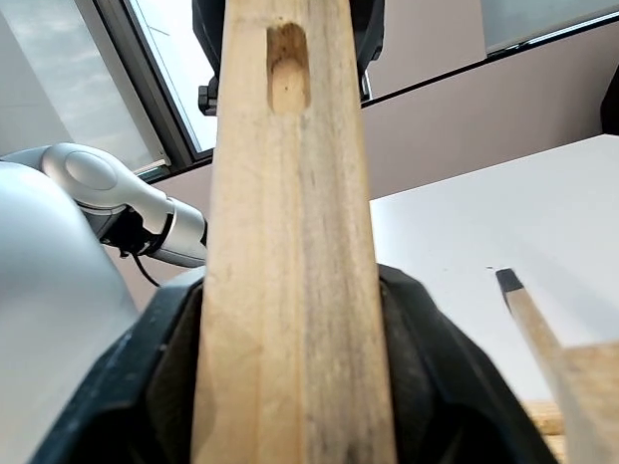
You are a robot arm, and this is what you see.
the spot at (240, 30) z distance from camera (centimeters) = 10.6
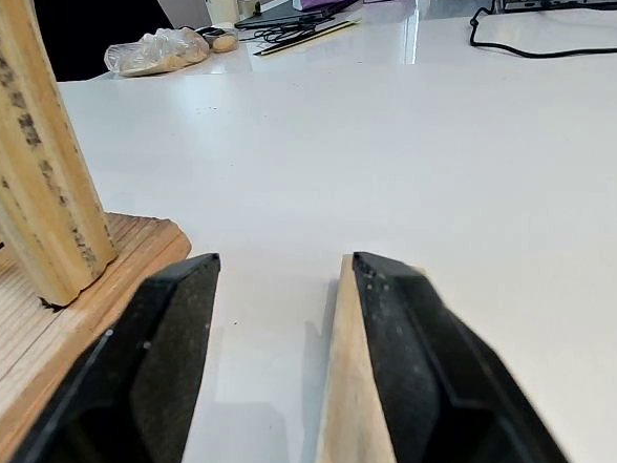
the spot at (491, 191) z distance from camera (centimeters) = 20.2
